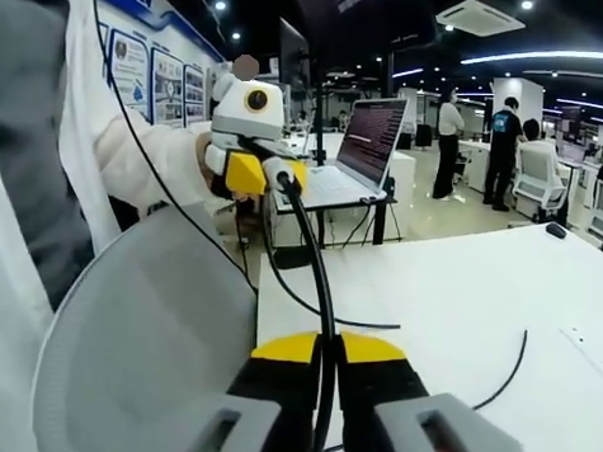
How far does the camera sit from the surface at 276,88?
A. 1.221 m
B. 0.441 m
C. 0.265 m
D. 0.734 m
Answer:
C
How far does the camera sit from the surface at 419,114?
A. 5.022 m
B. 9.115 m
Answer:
A
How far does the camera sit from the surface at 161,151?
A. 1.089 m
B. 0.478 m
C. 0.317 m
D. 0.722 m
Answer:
C
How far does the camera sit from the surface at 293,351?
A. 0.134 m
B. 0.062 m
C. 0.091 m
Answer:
C
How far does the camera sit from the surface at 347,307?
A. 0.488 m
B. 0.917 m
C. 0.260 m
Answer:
A
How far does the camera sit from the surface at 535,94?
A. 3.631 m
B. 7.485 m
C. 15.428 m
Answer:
A
